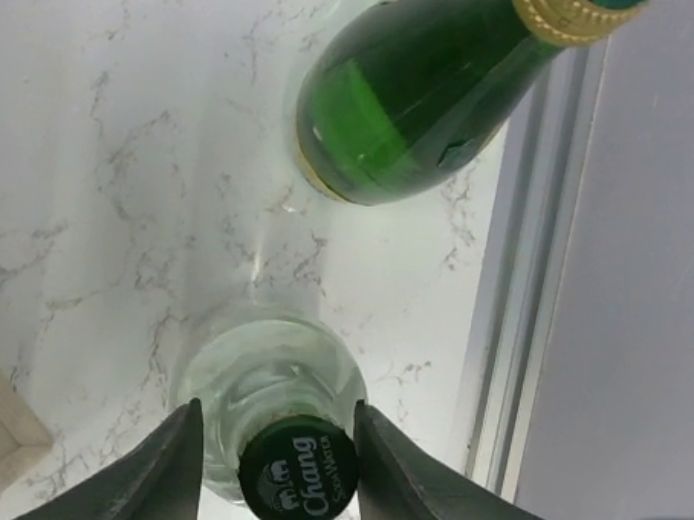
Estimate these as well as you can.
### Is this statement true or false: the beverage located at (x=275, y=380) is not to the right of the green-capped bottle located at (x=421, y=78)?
True

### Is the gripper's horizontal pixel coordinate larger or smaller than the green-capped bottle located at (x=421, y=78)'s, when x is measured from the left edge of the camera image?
Smaller

